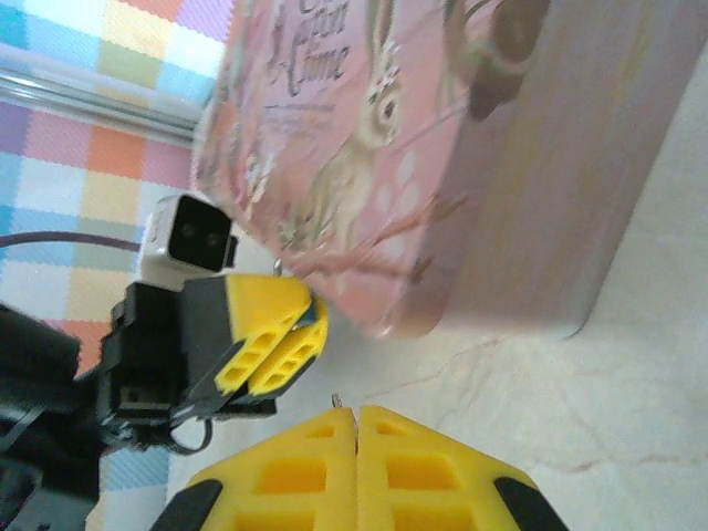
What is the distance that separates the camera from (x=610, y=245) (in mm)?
143

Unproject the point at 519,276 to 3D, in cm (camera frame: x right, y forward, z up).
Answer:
(4.9, 12.3, -0.3)

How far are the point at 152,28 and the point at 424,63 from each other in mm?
651

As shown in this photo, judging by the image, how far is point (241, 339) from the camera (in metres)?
0.190

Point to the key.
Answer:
[335, 401]

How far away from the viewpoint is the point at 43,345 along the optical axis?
243 mm

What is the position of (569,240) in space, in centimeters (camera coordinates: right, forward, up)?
(6.6, 13.0, 0.8)

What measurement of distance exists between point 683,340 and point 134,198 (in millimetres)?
837

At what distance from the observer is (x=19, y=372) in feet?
0.755

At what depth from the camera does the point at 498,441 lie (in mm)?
176

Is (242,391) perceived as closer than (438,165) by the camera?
No

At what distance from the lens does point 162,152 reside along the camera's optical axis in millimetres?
835

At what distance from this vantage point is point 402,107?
11.2 centimetres

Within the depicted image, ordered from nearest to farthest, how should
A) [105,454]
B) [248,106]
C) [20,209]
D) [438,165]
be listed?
[438,165] → [248,106] → [105,454] → [20,209]

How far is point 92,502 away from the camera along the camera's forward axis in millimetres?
261

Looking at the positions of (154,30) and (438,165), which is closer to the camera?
(438,165)

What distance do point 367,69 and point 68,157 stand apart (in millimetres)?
797

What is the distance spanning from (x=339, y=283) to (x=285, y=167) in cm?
6.6
